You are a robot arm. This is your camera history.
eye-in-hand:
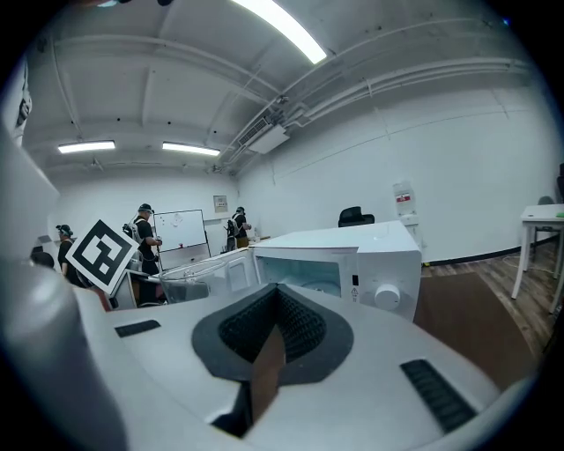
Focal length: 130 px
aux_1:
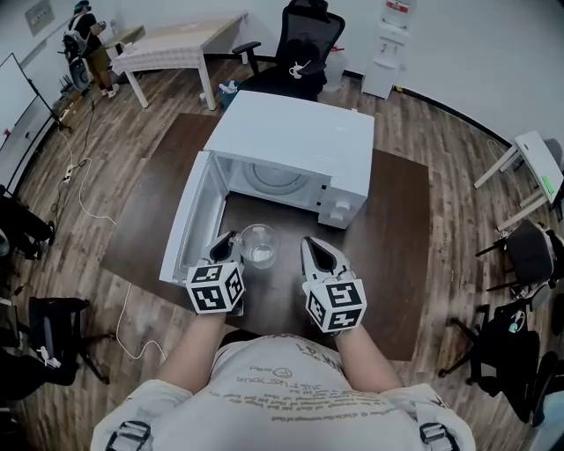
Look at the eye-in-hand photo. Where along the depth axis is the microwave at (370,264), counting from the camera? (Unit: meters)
0.18 metres
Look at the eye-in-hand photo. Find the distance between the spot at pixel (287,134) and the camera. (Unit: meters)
2.61 metres
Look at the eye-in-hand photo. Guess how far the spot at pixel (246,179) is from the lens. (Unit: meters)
4.13 metres
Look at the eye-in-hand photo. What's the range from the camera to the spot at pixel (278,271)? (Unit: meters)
0.53 metres
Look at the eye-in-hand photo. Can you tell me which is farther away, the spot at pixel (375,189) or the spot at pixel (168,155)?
the spot at pixel (168,155)
